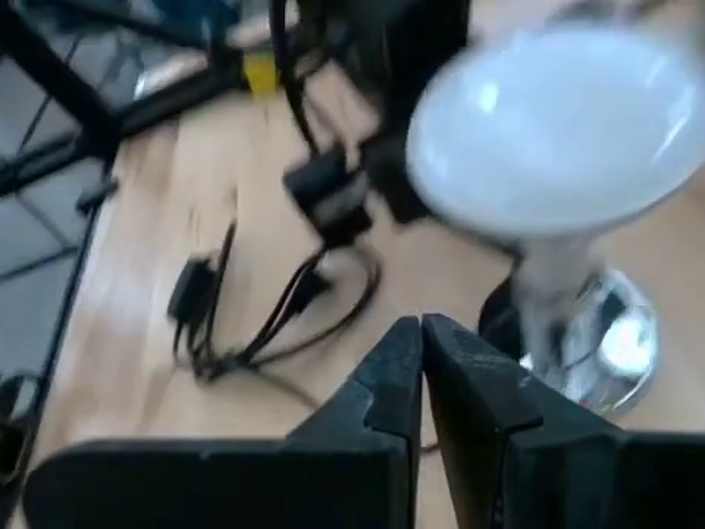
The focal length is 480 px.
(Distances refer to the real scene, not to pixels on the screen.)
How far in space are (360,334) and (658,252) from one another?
19.7cm

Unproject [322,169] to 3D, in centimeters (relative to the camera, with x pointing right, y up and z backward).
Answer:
(-1.5, 4.8, -24.6)

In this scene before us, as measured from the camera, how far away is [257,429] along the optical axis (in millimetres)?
321

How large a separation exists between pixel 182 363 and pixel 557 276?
0.294 metres

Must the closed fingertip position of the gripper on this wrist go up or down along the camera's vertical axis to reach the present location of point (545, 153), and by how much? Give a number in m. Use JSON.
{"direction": "up", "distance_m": 0.052}

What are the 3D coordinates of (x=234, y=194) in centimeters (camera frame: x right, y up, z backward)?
(-11.7, 7.0, -48.7)

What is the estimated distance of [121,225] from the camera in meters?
0.535

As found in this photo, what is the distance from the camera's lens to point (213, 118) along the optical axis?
0.598 meters

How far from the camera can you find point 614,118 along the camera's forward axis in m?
0.138

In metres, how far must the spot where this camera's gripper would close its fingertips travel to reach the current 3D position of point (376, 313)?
0.231

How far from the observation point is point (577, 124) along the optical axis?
0.141 metres

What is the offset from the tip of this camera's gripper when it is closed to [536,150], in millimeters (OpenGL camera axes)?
(39, 53, -34)

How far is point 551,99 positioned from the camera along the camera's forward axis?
14.8 centimetres

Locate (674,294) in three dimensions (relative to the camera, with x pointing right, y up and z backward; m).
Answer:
(0.186, -0.017, -0.266)

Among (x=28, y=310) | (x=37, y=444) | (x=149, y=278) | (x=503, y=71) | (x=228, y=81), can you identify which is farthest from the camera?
(x=28, y=310)

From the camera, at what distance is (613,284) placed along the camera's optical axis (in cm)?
27.8

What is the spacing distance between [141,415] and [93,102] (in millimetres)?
434

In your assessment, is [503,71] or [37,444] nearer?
[503,71]

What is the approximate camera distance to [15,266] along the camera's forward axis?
216.4 cm

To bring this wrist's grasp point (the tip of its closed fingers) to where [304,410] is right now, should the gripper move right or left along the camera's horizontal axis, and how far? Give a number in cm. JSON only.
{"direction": "left", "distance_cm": 4.7}

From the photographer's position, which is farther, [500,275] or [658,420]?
[500,275]

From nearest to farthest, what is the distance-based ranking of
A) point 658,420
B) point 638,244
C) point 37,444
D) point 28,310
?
1. point 658,420
2. point 638,244
3. point 37,444
4. point 28,310

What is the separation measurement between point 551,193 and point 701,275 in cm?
19.7

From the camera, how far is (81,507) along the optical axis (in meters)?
0.037

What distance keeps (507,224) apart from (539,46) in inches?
2.69

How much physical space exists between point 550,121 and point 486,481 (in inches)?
4.54

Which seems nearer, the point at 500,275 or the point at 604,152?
the point at 604,152
